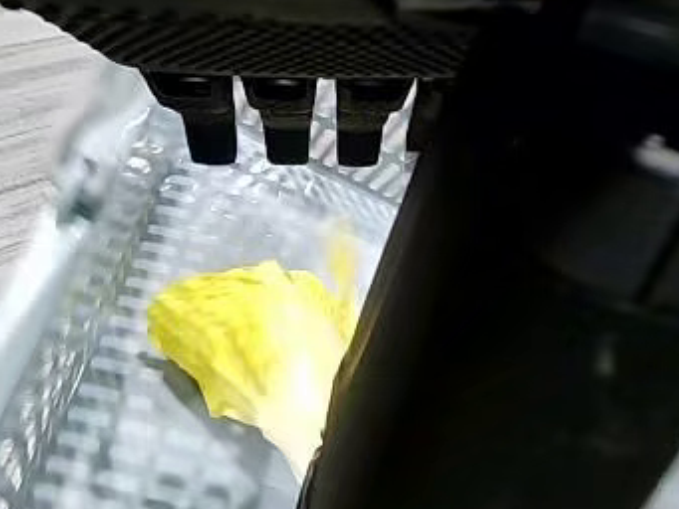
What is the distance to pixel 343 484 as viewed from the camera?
0.236 feet

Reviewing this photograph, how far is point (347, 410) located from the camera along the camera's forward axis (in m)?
0.071

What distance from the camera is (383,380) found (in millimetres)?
64

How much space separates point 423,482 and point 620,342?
27mm

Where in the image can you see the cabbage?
(259,346)

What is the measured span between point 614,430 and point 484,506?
0.056ft

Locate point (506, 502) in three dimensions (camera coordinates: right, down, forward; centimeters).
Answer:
(1.8, 2.7, 6.6)

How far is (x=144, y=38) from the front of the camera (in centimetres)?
7.7

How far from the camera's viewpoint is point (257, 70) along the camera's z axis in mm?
91

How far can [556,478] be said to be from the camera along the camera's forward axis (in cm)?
6.3

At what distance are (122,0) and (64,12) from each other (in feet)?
0.035

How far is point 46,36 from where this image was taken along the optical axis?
1.036 meters

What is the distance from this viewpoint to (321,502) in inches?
3.01

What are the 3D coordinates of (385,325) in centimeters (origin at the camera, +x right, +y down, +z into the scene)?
(0.5, 0.7, 6.4)
